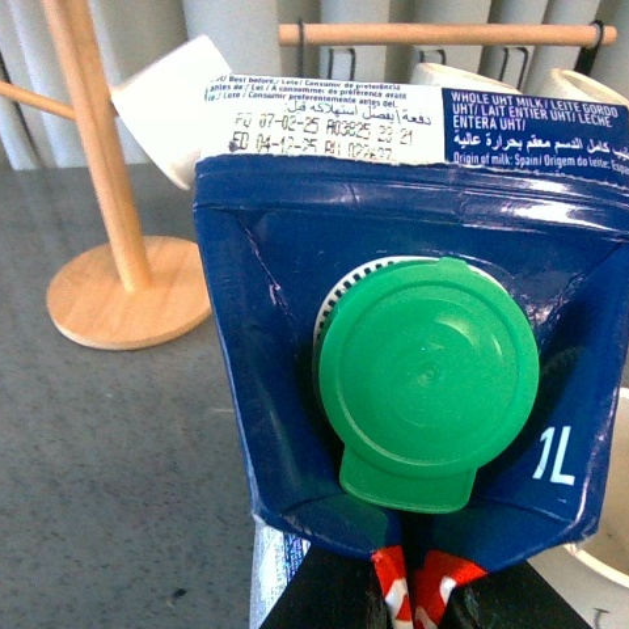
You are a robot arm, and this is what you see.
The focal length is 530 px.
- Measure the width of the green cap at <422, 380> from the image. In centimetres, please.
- 3 centimetres
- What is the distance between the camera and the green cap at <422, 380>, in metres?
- 0.07 metres
